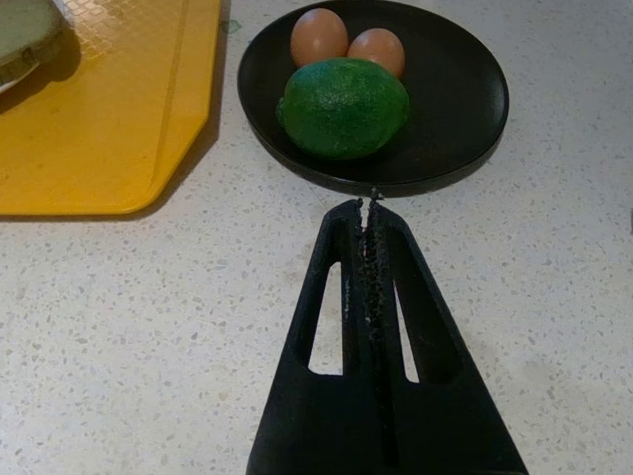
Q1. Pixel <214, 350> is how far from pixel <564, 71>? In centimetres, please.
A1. The distance is about 35.9 cm.

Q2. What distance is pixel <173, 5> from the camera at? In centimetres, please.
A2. About 44.4 cm.

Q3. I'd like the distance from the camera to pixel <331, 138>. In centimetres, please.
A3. About 32.4 cm from the camera.

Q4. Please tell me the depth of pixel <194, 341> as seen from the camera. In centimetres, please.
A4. That's 29.5 cm.

